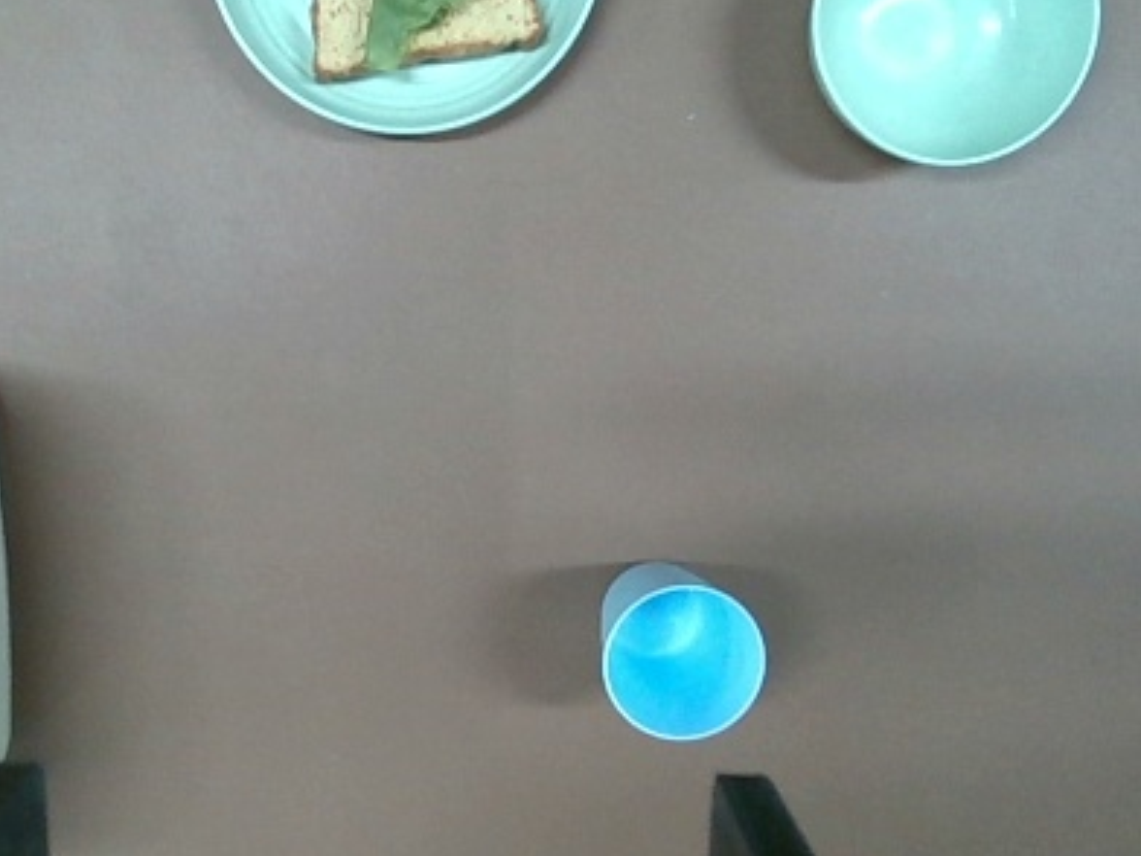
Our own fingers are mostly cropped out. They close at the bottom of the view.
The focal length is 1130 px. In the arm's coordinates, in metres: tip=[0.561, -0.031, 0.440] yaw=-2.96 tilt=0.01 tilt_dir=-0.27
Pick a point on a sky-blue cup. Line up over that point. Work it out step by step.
Sky-blue cup: pixel (685, 650)
Spot straight below the gripper: (441, 455)
Gap right in the image ≈ 0.127 m
Gap up in the image ≈ -0.102 m
Image right, in the arm's axes = (cos(yaw), sin(yaw)) = (cos(-2.96), sin(-2.96)) = (-0.984, -0.181)
Image up, in the arm's axes = (-sin(yaw), cos(yaw)) = (0.181, -0.984)
Move = gap right × image right + gap up × image up = 0.127 × (-0.984, -0.181) + (-0.102) × (0.181, -0.984) = (-0.143, 0.077) m
Goal = tip + move = (0.561, -0.031) + (-0.143, 0.077) = (0.418, 0.046) m
Distance to move = √((-0.143)² + 0.077²) = 0.162 m
Lined up before moving (within 0.02 m)? 0.162 ≥ 0.02, so no
